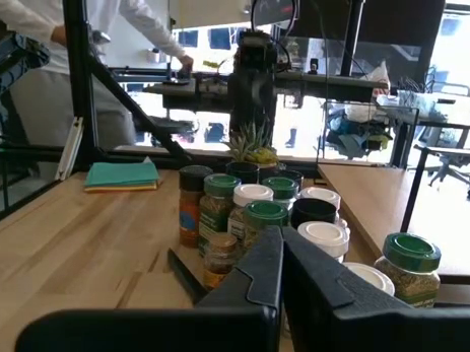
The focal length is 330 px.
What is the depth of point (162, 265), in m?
0.401
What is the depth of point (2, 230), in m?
0.445
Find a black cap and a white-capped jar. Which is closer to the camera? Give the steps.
Black cap: pixel (195, 172), depth: about 41.8 cm
White-capped jar: pixel (249, 192), depth: about 35.7 cm
Compare the depths: 35.7 < 41.8
Answer: white-capped jar
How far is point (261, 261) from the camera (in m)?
0.078
